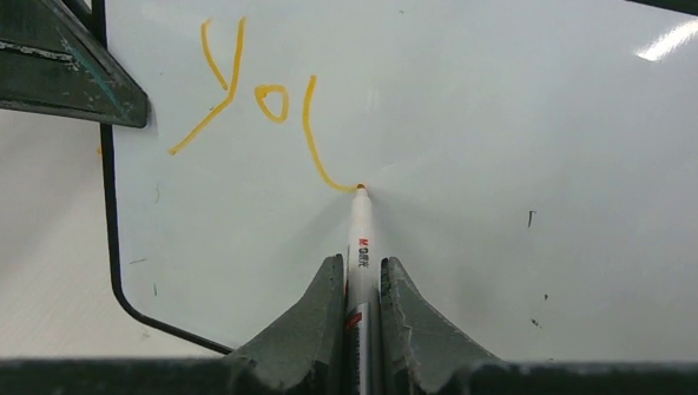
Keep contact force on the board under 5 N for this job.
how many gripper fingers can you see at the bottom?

There are two gripper fingers in view.

Which object, point (243,317) or the white marker at (363,268), has more distance to the camera? Format: JSON

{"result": "point (243,317)"}

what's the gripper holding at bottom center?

A white marker

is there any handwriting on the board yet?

Yes, there's some handwriting toward the upper left of the board.

How far into the scene is the board at (580,160), counting from the camera, in cm? Format: JSON

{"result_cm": 17.5}

Depth estimate for point (350,262), please. I need it in cm. Format: JSON

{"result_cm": 14.1}

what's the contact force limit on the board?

5 N

What depth would a depth sensor at the camera report for point (382,137), in cm? Format: JSON

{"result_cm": 19.6}

